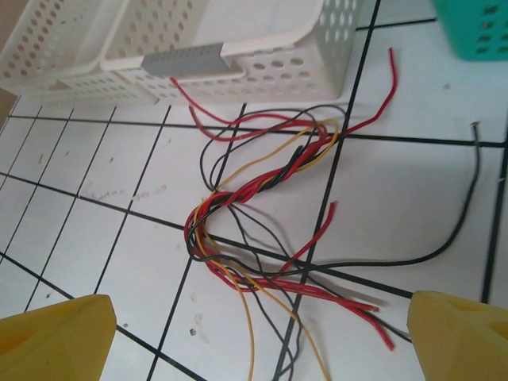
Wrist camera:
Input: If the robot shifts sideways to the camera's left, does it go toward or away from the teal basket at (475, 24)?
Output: away from
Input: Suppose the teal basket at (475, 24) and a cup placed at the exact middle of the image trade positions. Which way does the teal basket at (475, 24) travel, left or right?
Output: left
